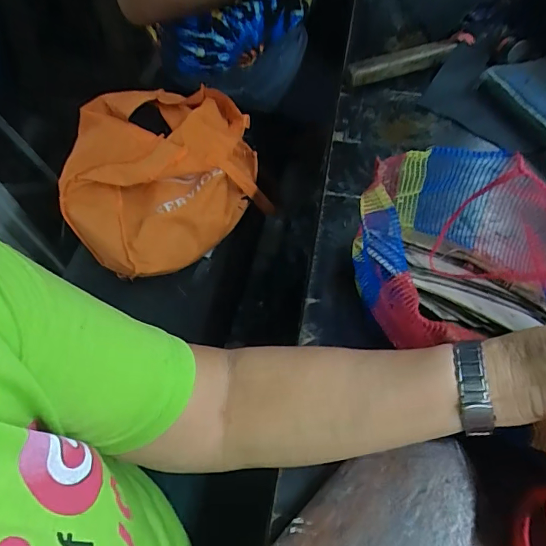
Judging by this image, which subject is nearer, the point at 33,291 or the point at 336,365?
the point at 33,291

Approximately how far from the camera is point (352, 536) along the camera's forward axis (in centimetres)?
30.8

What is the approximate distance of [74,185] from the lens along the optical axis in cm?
68.9

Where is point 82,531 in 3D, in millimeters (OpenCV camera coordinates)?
(-91, 124, 210)

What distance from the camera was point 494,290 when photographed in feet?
1.234

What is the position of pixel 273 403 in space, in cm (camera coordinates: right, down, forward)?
(0.0, 8.8, 29.6)

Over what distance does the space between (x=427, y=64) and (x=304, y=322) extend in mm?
372

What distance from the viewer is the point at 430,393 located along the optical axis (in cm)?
27.6

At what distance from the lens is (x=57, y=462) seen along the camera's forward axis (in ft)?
0.692

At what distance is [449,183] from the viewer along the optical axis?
13.94 inches

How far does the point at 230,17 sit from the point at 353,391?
750 millimetres

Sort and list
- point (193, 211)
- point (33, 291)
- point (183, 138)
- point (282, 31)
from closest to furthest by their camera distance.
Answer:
point (33, 291) < point (193, 211) < point (183, 138) < point (282, 31)

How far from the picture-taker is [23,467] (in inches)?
7.55

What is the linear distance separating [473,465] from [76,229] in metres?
0.603

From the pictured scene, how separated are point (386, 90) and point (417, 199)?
23.5 cm

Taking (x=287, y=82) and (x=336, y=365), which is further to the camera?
(x=287, y=82)

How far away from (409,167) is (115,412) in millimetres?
270

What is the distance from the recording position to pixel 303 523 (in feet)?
1.017

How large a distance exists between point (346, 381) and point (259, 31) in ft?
2.442

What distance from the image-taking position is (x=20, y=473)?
0.190 m

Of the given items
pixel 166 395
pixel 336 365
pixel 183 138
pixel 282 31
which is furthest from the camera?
pixel 282 31

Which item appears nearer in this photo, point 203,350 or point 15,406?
point 15,406

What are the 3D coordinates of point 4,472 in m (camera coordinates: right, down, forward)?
(-0.112, 0.083, 0.183)
